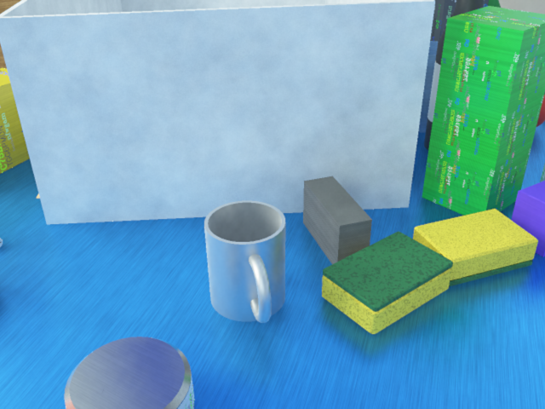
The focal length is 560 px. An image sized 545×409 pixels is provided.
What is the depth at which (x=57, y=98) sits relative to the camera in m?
0.541

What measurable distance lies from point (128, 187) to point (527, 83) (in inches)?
16.18

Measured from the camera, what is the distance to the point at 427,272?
48.3cm

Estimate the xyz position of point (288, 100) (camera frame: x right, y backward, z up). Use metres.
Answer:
(0.016, -0.560, 0.103)

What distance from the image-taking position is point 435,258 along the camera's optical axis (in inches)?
19.67

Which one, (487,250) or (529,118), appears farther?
(529,118)

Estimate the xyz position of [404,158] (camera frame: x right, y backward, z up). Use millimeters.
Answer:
(140, -603, 48)

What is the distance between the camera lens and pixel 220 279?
18.17 inches

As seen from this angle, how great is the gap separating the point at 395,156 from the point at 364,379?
10.28 inches

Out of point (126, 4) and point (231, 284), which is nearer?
point (231, 284)

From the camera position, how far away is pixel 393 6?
1.710ft

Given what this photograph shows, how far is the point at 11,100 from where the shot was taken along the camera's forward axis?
0.707m

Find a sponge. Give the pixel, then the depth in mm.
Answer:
(386, 280), 474 mm

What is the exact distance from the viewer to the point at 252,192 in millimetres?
610

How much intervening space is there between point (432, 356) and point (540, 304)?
0.401ft

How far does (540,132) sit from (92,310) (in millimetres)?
648

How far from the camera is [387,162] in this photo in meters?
0.603

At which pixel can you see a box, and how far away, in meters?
(488, 106), 0.551 meters

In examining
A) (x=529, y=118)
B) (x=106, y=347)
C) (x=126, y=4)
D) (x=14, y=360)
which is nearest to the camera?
(x=106, y=347)
